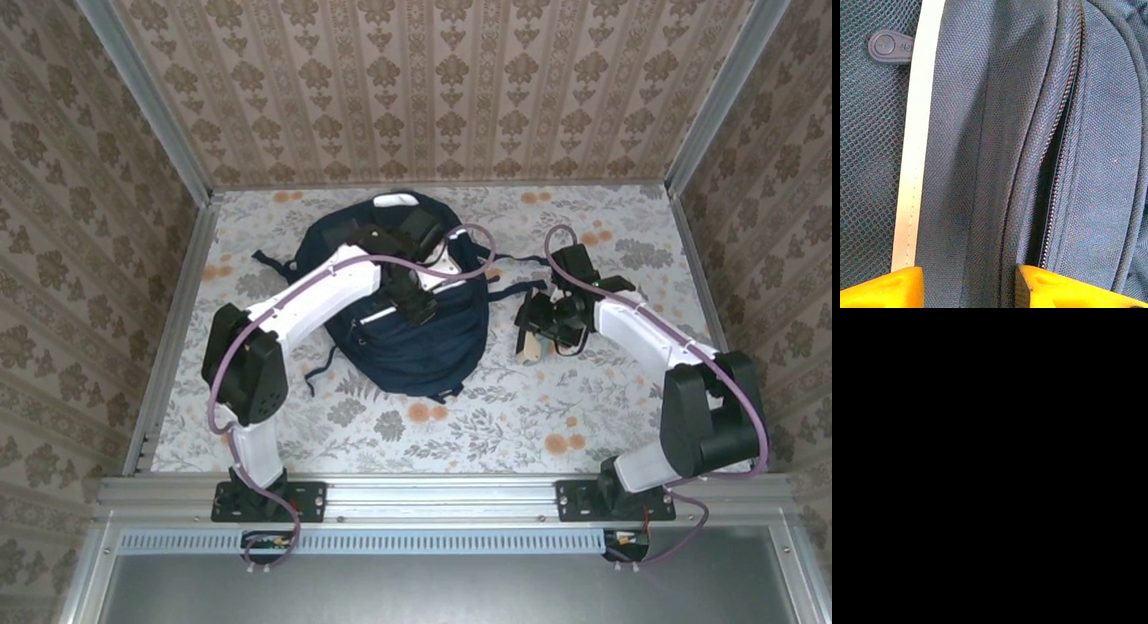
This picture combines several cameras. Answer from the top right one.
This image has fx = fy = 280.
Input: How far are you from the zipper at (1056, 146)? Measure from the fingertips. Round it.
Output: 6 cm
